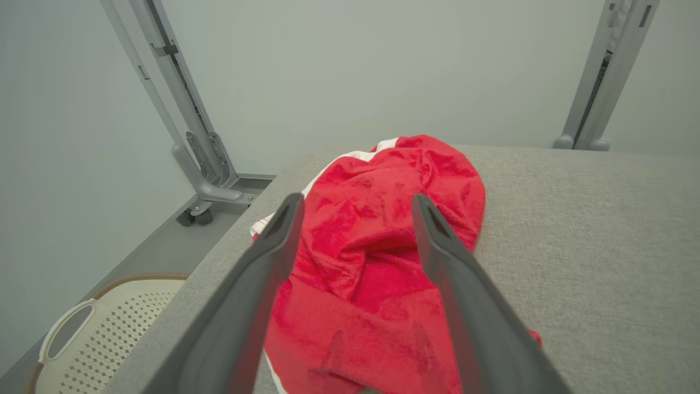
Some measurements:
Check whether point 462,69 lies at a greater depth than the garment at 378,256. Yes or no?
=> Yes
Check whether point 119,318 lies at a greater depth than point 181,183. Yes or no?
=> No
Check whether point 92,251 lies at a greater depth than point 199,214. Yes or no?
=> No
Check whether point 365,33 lies at a greater depth than point 134,202. Yes or no?
=> No
Any idea how far point 462,69 is from the garment at 378,256 (cm)? A rough figure will do.
=> Measured in 3D, the distance from point 462,69 to the garment at 378,256 is 54cm.
